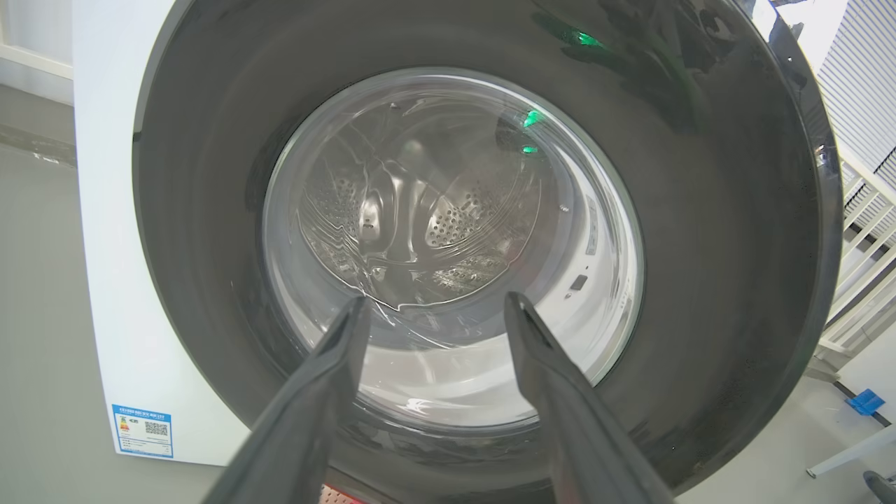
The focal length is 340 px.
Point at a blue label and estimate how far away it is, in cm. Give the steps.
Pixel: (143, 431)
Edges: (114, 428), (172, 434)
Apparent size = sqrt((172 - 114)**2 + (434 - 428)**2) = 58 px
Physical size ~ 6.9 cm
Depth = focal length * physical size / apparent size = 340 * 6.9 / 58 = 40.4 cm
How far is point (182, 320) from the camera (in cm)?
28.8
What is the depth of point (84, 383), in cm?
47.9
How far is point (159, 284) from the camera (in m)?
0.271
